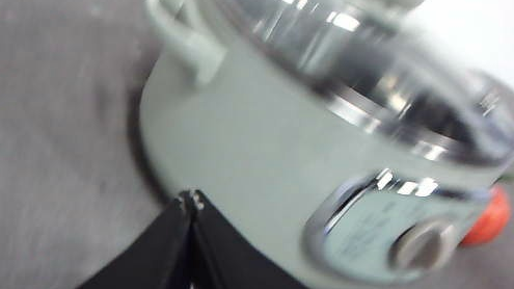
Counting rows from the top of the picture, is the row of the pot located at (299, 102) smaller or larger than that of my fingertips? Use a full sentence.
The row number is smaller for the pot located at (299, 102).
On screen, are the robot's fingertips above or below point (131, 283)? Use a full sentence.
The robot's fingertips appear above point (131, 283) in the picture.
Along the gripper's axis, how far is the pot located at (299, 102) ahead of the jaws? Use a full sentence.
The fingertips would come level with the pot located at (299, 102) after a forward move of 113 millimeters.
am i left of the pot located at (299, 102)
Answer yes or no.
Yes.
